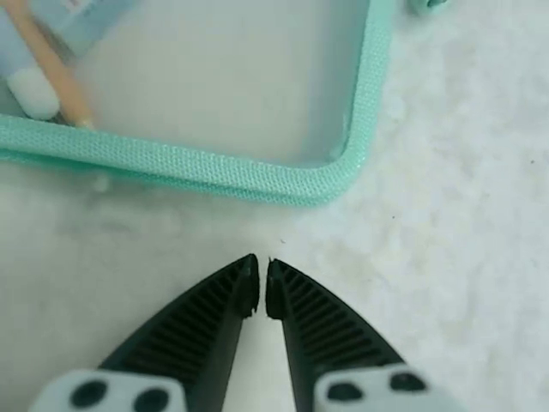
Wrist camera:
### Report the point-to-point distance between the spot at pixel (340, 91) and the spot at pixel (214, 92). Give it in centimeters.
6.0 centimeters.

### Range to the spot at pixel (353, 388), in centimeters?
7.6 centimeters.

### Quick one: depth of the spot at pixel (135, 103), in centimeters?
17.7 centimeters.

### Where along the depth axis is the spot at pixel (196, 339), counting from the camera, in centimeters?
9.4 centimeters.

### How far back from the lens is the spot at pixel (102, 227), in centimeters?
16.9 centimeters.

